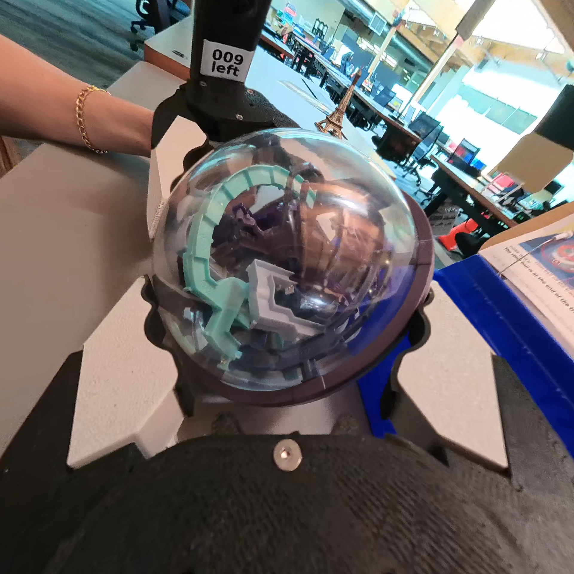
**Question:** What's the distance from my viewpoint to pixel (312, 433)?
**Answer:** 7.2 inches

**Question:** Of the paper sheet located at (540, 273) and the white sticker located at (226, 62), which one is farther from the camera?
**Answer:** the paper sheet

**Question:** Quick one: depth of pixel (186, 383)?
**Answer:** 2.8 inches

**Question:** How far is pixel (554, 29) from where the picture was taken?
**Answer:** 163.1 inches

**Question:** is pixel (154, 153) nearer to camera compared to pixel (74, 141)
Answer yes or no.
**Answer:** yes

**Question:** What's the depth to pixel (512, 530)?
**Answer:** 1.7 inches

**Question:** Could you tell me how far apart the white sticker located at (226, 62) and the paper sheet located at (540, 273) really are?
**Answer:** 16.2 inches

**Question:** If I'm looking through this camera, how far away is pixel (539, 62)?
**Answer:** 174.1 inches

